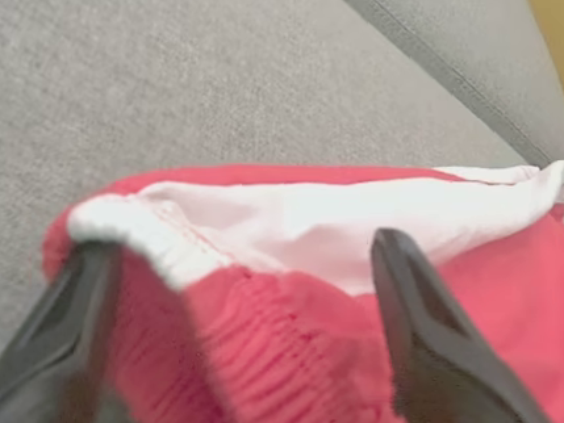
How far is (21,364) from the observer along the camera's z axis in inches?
3.04

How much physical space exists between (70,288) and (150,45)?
0.362 feet

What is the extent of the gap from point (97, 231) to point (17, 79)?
0.064 meters

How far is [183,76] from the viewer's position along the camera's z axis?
0.617ft

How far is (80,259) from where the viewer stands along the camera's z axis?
0.096m

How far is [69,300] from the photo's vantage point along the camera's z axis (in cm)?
8.9

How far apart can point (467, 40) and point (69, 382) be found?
0.574m

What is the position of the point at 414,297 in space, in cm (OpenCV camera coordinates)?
(1.9, 1.2, 9.2)

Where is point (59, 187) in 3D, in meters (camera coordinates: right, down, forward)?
(-0.048, -0.005, 0.137)

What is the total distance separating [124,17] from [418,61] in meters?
0.428

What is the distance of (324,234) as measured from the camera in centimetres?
14.4

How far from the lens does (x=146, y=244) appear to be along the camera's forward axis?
100mm

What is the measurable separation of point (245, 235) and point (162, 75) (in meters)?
0.069

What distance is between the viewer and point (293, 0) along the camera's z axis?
284mm

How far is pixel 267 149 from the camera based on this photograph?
19.9 centimetres

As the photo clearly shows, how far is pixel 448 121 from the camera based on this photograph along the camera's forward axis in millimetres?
345

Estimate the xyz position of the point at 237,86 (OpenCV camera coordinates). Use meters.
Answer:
(-0.014, -0.040, 0.205)

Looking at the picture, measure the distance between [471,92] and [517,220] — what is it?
0.371 m
